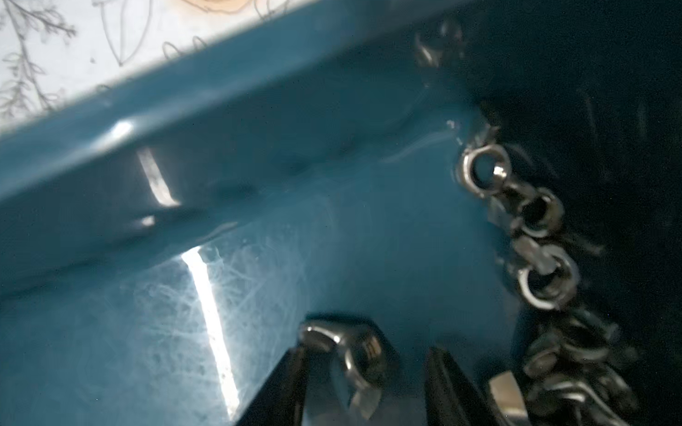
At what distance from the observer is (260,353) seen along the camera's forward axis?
101mm

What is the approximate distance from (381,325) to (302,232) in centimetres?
3.7

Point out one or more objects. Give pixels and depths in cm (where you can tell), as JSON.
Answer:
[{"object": "single wing nut", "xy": [359, 356], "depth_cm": 9.8}, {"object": "storage box", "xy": [262, 69]}]

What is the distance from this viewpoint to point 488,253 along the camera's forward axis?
9.5 cm

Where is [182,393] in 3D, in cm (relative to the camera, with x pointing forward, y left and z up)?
(10.4, 4.8, -5.1)

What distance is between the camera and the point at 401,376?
0.332 ft

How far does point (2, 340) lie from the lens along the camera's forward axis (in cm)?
10.2

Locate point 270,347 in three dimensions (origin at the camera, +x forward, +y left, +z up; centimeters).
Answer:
(10.1, 2.1, -3.8)

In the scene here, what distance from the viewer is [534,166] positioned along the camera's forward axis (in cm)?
8.7

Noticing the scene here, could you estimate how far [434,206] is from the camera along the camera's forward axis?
93 millimetres

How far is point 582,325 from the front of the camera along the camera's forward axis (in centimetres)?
8.7

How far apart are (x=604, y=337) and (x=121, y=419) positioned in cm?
14.4

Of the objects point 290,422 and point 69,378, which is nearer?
point 290,422

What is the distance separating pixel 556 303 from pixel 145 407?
12.9cm

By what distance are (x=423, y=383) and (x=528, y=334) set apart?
0.037 metres

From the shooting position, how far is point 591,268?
0.090 metres
